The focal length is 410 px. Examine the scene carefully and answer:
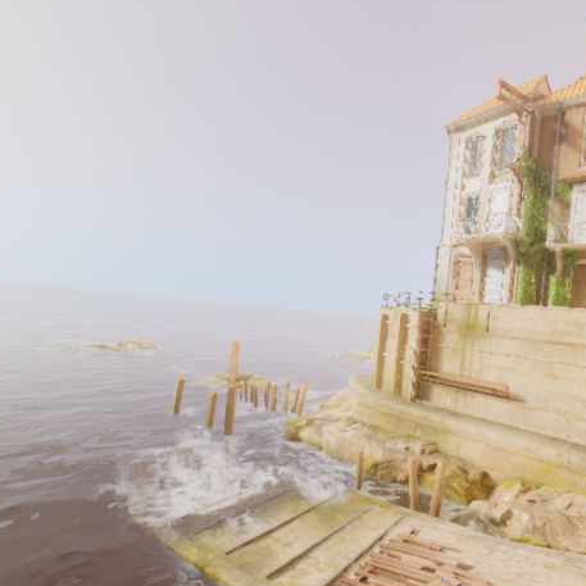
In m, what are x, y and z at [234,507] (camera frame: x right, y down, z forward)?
(-2.14, 8.08, 15.40)

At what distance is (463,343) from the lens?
2022 centimetres

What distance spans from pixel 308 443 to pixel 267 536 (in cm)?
898

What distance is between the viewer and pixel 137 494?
16.6 meters

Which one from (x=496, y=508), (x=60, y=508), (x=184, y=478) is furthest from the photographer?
(x=184, y=478)

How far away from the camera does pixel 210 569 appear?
11.4m

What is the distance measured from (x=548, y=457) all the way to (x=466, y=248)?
48.3 ft

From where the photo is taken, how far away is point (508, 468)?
15893mm

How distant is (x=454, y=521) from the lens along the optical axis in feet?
51.3

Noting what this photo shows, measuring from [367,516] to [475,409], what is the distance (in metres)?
8.18

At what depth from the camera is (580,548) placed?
1179cm

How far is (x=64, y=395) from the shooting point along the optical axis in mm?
33350

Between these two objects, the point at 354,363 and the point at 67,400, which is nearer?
the point at 67,400

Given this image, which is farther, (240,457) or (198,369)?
(198,369)

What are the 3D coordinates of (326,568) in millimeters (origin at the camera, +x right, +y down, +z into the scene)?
(996, 7986, 11457)

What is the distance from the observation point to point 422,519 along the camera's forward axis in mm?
14008

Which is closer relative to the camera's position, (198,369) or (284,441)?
(284,441)

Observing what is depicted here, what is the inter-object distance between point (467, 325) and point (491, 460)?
6.75 metres

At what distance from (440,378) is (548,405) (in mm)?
5413

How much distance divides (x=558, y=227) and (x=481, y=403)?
36.3 feet

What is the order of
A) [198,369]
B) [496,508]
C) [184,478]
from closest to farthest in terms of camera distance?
[496,508] < [184,478] < [198,369]

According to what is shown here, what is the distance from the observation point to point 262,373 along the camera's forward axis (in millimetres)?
49079

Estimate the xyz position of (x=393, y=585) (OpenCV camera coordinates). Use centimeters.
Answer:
(262, 763, 1011)
